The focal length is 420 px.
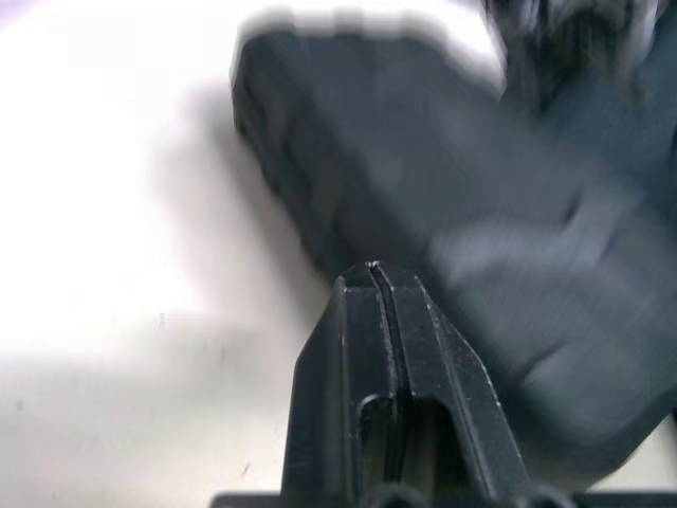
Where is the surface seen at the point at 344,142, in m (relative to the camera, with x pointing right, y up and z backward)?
(0.003, 0.042, -0.156)

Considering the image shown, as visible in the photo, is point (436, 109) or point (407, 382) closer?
point (407, 382)

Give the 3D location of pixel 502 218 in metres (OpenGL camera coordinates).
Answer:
(0.056, 0.013, -0.141)

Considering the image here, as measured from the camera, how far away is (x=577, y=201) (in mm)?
154

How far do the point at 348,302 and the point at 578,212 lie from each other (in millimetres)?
119

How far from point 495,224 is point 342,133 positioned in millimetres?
65

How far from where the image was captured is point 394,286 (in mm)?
78

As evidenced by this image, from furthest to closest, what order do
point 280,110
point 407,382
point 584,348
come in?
point 280,110 → point 584,348 → point 407,382

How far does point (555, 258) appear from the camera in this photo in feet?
0.44

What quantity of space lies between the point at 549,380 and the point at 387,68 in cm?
15.3

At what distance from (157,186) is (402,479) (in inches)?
6.57

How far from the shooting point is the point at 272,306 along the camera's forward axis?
168 mm

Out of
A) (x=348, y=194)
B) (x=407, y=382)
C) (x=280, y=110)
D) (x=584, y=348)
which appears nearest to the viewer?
(x=407, y=382)

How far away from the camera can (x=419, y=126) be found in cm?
16.8

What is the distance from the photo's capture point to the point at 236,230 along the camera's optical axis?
0.19 metres

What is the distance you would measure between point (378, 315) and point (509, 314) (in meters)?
0.06

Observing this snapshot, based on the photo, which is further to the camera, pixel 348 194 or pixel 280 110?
pixel 280 110

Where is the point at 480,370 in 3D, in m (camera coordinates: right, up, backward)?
(0.022, -0.018, -0.064)

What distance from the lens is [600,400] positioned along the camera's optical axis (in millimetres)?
112

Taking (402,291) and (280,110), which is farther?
(280,110)

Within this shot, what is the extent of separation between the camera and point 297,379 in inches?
2.46

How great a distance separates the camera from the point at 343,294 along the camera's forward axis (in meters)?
0.07
